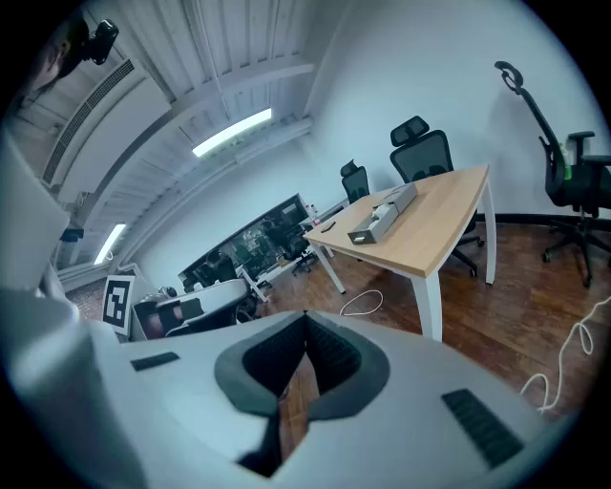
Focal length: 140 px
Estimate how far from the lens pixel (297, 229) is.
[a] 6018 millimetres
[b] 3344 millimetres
b
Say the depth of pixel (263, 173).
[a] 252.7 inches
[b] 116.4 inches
b
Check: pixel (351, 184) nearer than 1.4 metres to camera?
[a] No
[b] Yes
a
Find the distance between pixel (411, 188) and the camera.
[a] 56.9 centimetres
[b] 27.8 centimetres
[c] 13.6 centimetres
a
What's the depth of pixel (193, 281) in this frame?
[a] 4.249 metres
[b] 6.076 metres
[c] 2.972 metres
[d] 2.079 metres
c
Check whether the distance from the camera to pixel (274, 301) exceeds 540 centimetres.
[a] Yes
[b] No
b
